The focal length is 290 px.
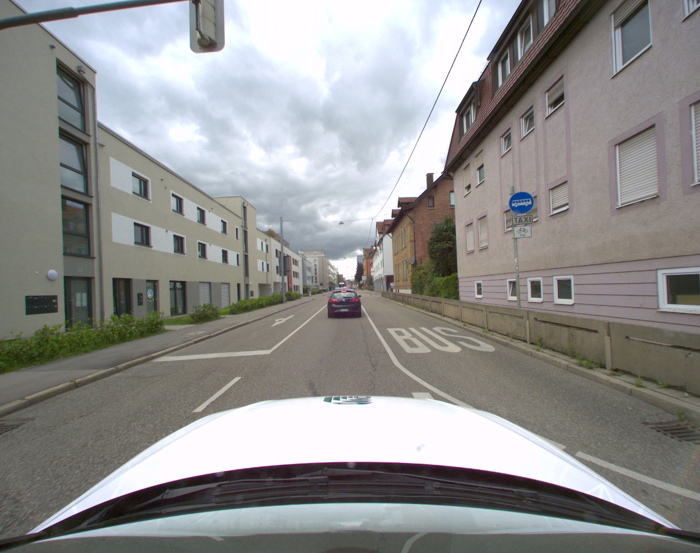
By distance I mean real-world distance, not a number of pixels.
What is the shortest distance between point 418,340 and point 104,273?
15299 mm

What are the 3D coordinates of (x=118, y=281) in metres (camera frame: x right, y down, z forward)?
(-13.46, 0.31, 16.49)

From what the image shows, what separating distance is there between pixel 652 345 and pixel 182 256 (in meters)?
23.5

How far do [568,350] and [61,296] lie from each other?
1740cm

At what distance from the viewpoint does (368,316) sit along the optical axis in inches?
579

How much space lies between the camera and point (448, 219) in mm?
22186

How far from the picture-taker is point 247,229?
114 ft

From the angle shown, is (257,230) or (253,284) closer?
(253,284)

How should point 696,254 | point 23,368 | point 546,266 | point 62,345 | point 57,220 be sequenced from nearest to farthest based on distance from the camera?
point 696,254
point 23,368
point 62,345
point 546,266
point 57,220

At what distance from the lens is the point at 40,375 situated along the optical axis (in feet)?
18.0

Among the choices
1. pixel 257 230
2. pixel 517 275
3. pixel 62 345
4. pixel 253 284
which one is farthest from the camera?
pixel 257 230

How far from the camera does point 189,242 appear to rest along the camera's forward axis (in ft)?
71.8

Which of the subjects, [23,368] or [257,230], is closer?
[23,368]

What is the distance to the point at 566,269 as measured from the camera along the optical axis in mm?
8127

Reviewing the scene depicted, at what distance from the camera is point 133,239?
52.8 feet

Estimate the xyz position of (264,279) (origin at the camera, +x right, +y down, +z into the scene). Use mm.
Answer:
(-12159, 378, 40945)

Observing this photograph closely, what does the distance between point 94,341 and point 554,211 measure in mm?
14016

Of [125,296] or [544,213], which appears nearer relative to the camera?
[544,213]

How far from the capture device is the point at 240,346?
26.7ft

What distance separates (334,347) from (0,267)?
39.8ft

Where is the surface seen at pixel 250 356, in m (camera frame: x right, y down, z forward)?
(-2.43, 1.92, 6.90)

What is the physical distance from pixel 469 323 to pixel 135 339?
11.5 m

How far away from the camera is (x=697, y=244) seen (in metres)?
5.14
